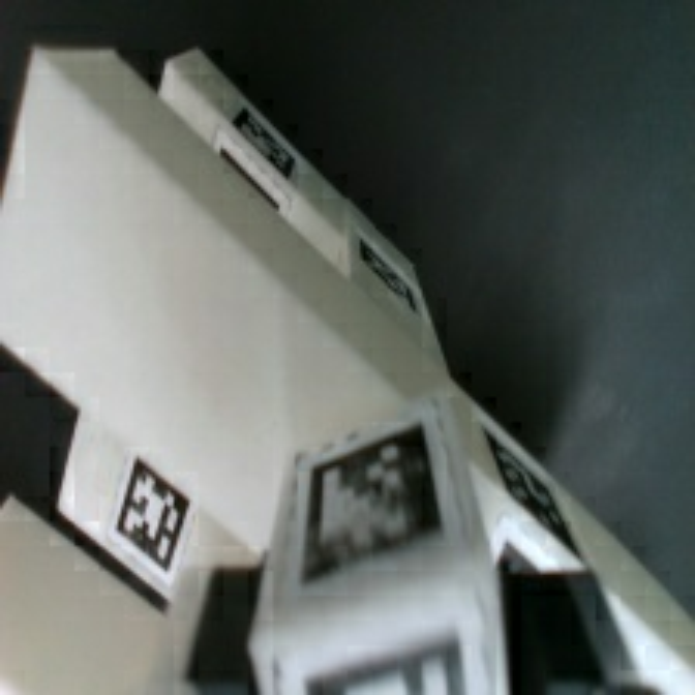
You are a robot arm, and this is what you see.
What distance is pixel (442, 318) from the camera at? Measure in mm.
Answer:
I'd estimate 194 mm.
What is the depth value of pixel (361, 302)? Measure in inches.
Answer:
Roughly 4.4 in.
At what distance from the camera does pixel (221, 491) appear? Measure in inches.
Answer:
I'd estimate 3.7 in.
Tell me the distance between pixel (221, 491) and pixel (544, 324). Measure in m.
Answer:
Just about 0.146 m.
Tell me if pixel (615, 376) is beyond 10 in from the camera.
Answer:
nope
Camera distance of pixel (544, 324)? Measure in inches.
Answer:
7.7 in.
